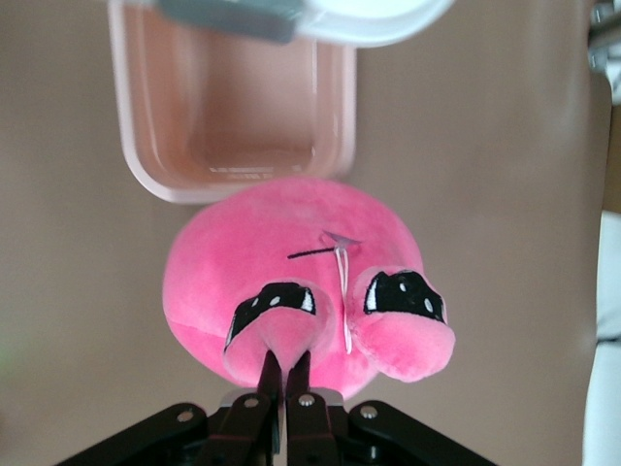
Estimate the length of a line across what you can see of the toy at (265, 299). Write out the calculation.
Actual size ≈ 16.1 cm
Opposite edges: (168, 323), (421, 261)
Size in pixels = √((421 - 168)² + (323 - 261)²) = 260 px
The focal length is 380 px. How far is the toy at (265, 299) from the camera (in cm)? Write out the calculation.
Depth = focal length · actual size / size in pixels = 380 · 16.1 / 260 = 23.5 cm
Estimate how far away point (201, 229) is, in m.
0.248
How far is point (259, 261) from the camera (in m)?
0.223
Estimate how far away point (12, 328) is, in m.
0.537
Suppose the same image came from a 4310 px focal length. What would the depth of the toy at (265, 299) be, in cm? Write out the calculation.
Depth = focal length · actual size / size in pixels = 4310 · 16.1 / 260 = 266.9 cm
